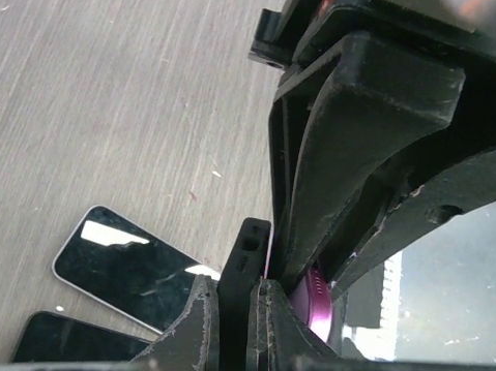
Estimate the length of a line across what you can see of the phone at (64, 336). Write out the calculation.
Real size ≈ 7.8 cm
Endpoints: (22, 336), (130, 336)
Apparent size = 130 - 22 = 108 px
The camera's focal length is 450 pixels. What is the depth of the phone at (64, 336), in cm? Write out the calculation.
Depth = focal length * real size / apparent size = 450 * 7.8 / 108 = 32.5 cm
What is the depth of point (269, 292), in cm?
12.5
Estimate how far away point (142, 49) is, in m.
0.44
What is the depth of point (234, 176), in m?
0.45
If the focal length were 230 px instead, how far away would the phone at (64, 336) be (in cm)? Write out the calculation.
Depth = focal length * real size / apparent size = 230 * 7.8 / 108 = 16.6 cm
